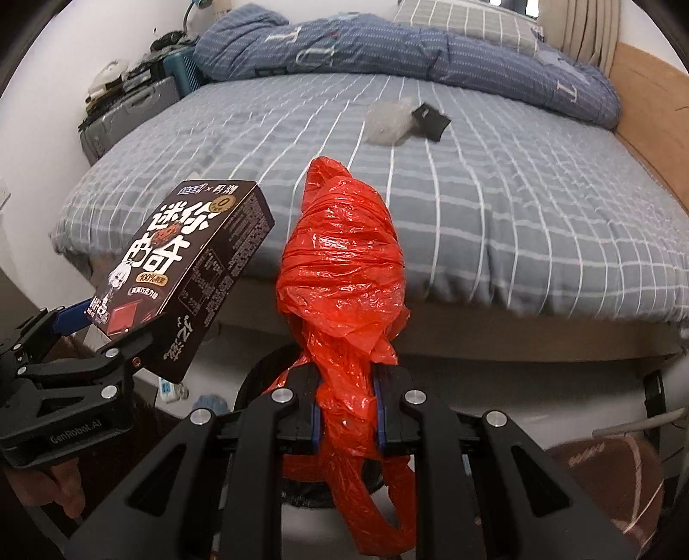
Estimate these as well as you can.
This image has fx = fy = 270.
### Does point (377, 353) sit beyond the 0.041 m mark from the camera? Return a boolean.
True

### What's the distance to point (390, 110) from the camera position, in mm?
315

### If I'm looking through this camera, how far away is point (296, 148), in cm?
34

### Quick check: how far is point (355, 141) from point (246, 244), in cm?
25

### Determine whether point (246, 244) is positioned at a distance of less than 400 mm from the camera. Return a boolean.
True

